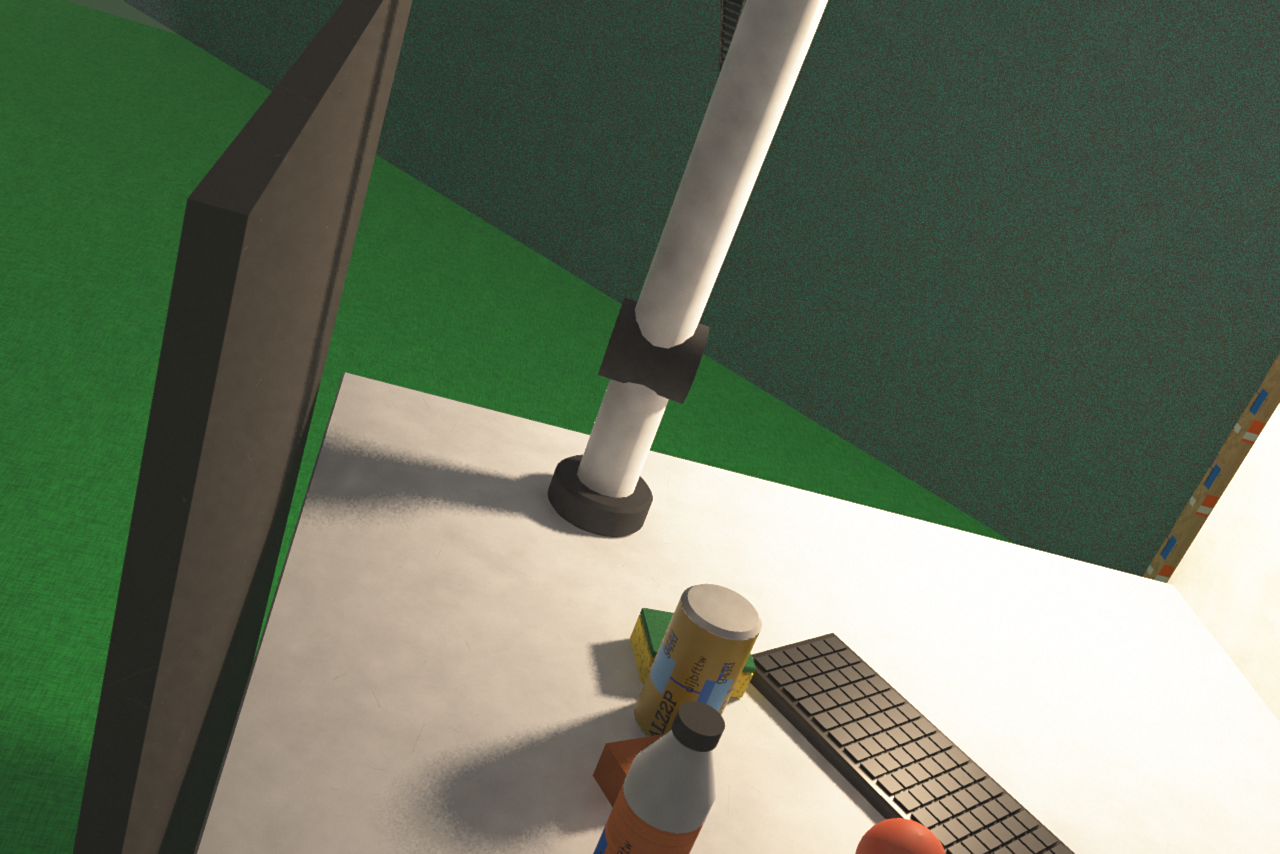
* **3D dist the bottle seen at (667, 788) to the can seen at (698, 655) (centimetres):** 19
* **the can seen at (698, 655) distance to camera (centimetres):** 93
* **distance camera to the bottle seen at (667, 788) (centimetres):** 75
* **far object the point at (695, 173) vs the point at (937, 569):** point at (937, 569)
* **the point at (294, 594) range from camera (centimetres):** 99
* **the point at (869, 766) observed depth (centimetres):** 101
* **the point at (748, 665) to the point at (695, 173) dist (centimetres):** 42
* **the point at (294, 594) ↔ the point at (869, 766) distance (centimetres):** 48
